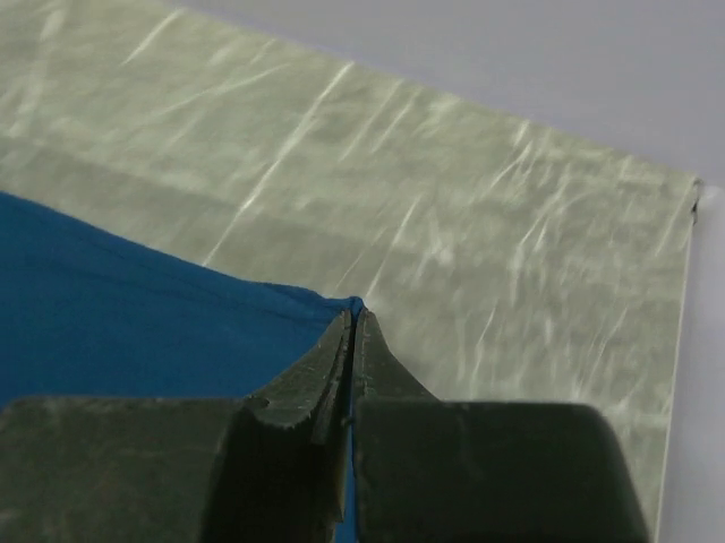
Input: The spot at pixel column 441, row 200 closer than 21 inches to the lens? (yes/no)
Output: yes
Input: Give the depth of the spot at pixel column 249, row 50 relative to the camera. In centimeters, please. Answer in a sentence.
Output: The range from the camera to the spot at pixel column 249, row 50 is 37.8 centimeters.
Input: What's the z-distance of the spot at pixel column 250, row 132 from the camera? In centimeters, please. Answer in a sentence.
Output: Looking through the camera, the spot at pixel column 250, row 132 is about 36.2 centimeters away.
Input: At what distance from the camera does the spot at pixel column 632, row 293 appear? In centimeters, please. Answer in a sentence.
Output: From the lens, the spot at pixel column 632, row 293 is about 37.0 centimeters away.
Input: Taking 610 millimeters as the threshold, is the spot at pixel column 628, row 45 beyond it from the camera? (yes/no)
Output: no
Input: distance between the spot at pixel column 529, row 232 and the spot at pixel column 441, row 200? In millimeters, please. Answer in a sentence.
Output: The distance of the spot at pixel column 529, row 232 from the spot at pixel column 441, row 200 is about 79 millimeters.
